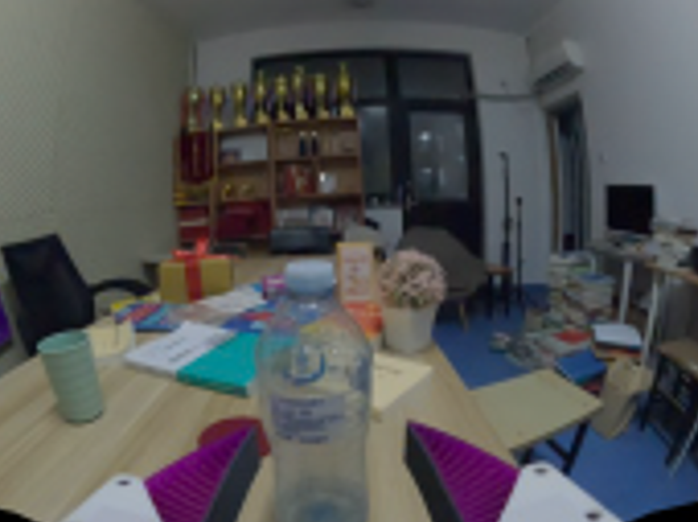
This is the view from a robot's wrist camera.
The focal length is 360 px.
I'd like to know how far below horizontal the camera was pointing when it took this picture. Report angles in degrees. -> 9°.
